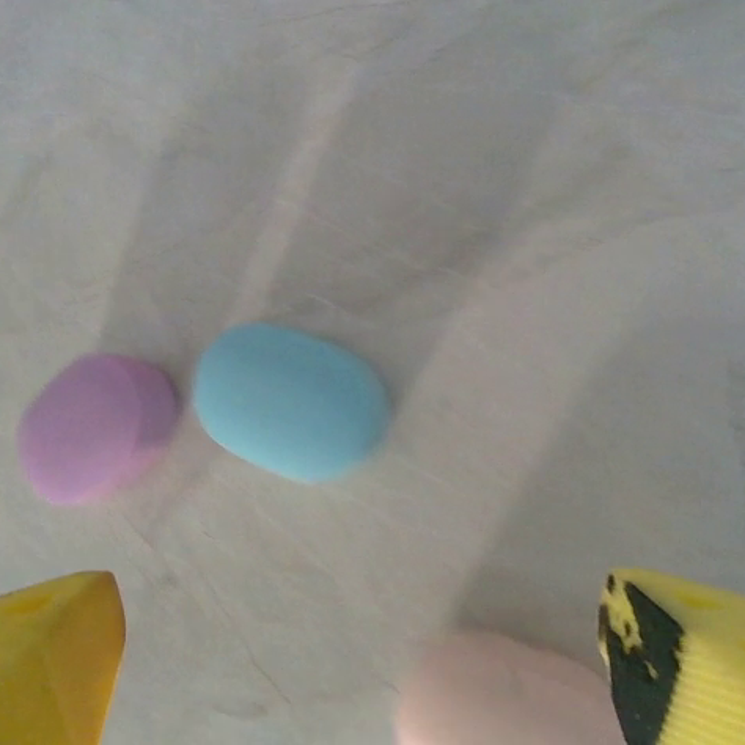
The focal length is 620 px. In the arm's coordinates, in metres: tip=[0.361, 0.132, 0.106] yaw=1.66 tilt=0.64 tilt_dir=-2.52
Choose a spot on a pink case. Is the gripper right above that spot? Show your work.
Pink case: at (499, 690)
Going straight down, the gripper lands at: (472, 513)
Offset right in the image ≈ 0.009 m
Offset up in the image ≈ -0.042 m
Image right, in the arm's axes = (cos(yaw), sin(yaw)) = (cos(1.66), sin(1.66)) = (-0.089, 0.996)
Image up, in the arm's axes = (-sin(yaw), cos(yaw)) = (-0.996, -0.089)
Move = offset right · image right + offset up · image up = 0.009 · (-0.089, 0.996) + (-0.042) · (-0.996, -0.089) = (0.041, 0.013) m
Target = tip + move = (0.361, 0.132) + (0.041, 0.013) = (0.402, 0.145) m
Distance to move = √(0.041² + 0.013²) = 0.043 m
Lined up (within 0.02 m)? 0.043 ≥ 0.02, so no
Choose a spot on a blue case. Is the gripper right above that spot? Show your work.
Blue case: at (288, 400)
Going straight down, the gripper lands at: (472, 513)
Offset right in the image ≈ -0.047 m
Offset up in the image ≈ 0.034 m
Image right, in the arm's axes = (cos(yaw), sin(yaw)) = (cos(1.66), sin(1.66)) = (-0.089, 0.996)
Image up, in the arm's axes = (-sin(yaw), cos(yaw)) = (-0.996, -0.089)
Move = offset right · image right + offset up · image up = -0.047 · (-0.089, 0.996) + 0.034 · (-0.996, -0.089) = (-0.030, -0.050) m
Target = tip + move = (0.361, 0.132) + (-0.030, -0.050) = (0.331, 0.082) m
Distance to move = √((-0.030)² + (-0.050)²) = 0.058 m
Lined up (within 0.02 m)? 0.058 ≥ 0.02, so no
